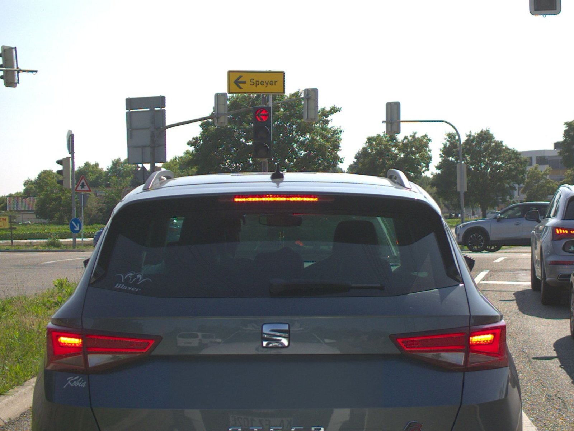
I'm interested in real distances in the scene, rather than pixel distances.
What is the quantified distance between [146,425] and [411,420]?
0.86 metres

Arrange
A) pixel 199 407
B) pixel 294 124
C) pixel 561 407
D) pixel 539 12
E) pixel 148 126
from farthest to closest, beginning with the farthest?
pixel 294 124, pixel 148 126, pixel 539 12, pixel 561 407, pixel 199 407

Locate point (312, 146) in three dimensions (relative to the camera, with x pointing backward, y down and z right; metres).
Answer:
(-72.26, -4.03, 1.50)

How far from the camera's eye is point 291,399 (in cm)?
406

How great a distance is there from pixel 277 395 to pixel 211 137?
6605 cm

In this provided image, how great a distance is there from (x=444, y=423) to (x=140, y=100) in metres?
49.7

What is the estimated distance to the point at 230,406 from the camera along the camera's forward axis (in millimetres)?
4027

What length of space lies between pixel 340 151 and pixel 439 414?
210 feet

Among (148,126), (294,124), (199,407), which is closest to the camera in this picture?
(199,407)

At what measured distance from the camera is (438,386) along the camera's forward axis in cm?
405

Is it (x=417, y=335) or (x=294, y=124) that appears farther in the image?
(x=294, y=124)

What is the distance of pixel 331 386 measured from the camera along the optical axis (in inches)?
161

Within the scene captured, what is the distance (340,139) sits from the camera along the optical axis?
69707 mm

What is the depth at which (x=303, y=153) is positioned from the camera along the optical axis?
70059 millimetres

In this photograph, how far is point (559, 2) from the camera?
2468 cm

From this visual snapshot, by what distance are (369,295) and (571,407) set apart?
203 inches

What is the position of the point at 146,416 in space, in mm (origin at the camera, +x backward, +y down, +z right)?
(-4016, 648, -459)

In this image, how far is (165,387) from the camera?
399 centimetres

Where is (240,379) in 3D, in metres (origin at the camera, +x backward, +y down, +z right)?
(-3.98, 0.52, -0.15)

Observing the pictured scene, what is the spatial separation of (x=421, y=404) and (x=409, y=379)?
3.6 inches

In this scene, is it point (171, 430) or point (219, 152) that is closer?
point (171, 430)

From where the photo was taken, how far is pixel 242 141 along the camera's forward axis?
2637 inches

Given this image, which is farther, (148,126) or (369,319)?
(148,126)
